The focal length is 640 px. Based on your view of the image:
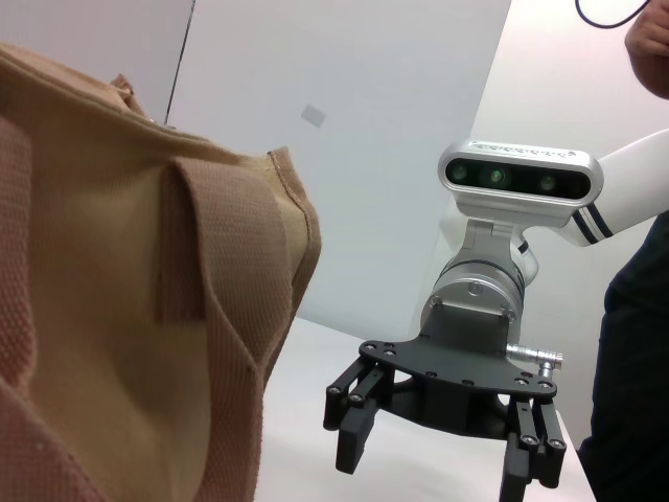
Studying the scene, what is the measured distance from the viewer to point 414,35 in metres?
0.81

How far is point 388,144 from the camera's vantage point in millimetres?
837

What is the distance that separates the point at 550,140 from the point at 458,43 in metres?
0.88

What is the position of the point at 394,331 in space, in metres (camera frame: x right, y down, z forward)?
(0.091, 0.105, 0.865)

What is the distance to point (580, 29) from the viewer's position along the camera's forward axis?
1.54 m

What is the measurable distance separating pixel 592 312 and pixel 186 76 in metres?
1.27

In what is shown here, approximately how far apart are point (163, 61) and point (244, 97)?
120 mm

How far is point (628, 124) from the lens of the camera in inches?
61.44

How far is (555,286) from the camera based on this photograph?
5.566ft

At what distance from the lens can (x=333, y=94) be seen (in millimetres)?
843

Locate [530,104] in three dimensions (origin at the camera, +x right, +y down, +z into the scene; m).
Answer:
(0.501, -0.370, 1.586)

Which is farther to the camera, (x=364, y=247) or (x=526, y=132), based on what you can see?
(x=526, y=132)

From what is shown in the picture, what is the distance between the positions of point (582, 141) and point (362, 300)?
979 millimetres

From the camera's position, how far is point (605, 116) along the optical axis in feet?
5.13

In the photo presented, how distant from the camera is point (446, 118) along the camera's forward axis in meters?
0.82

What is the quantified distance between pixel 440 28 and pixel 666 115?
3.306ft

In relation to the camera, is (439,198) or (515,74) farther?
(515,74)

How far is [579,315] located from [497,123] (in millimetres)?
554

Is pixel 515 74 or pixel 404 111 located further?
pixel 515 74

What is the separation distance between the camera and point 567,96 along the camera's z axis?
1.57 m

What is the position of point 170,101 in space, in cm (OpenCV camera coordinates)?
(-21.9, -21.2, 89.4)
